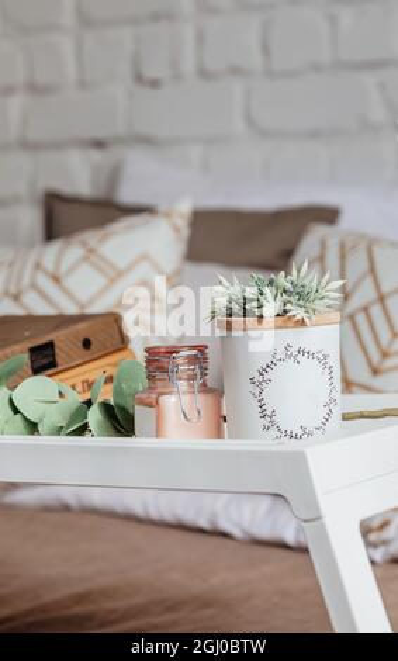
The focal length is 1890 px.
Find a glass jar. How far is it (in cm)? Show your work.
Pixel: (177, 395)
Edge pixels: (173, 346), (183, 438)
Size in the image = √((183 − 173)² + (438 − 346)²) = 93 px
Physical size ≈ 9.1 cm
Depth = focal length × physical size ÷ size in the image = 1890 × 9.1 ÷ 93 = 184.9 cm
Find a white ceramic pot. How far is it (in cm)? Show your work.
Pixel: (281, 377)
Edge pixels: (272, 319), (293, 442)
Size in the image = √((293 − 272)² + (442 − 319)²) = 125 px
Physical size ≈ 11.9 cm
Depth = focal length × physical size ÷ size in the image = 1890 × 11.9 ÷ 125 = 179.9 cm
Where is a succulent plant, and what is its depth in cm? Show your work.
Pixel: (277, 296)
Edge pixels: (213, 300), (339, 293)
Size in the image = √((339 − 213)² + (300 − 293)²) = 126 px
Physical size ≈ 12.3 cm
Depth = focal length × physical size ÷ size in the image = 1890 × 12.3 ÷ 126 = 184.5 cm
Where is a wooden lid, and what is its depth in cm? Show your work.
Pixel: (276, 322)
Edge pixels: (217, 325), (341, 318)
Size in the image = √((341 − 217)² + (325 − 318)²) = 124 px
Physical size ≈ 11.9 cm
Depth = focal length × physical size ÷ size in the image = 1890 × 11.9 ÷ 124 = 181.4 cm
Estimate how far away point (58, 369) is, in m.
2.237
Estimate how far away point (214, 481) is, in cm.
173.0
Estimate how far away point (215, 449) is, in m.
1.729
